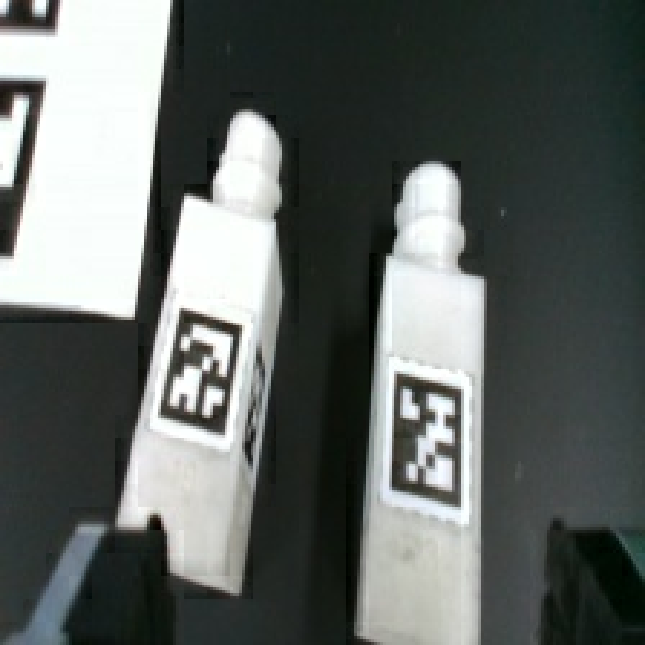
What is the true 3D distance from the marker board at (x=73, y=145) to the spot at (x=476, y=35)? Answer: Roughly 6.9 in.
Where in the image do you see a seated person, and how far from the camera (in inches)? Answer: Not in this picture.
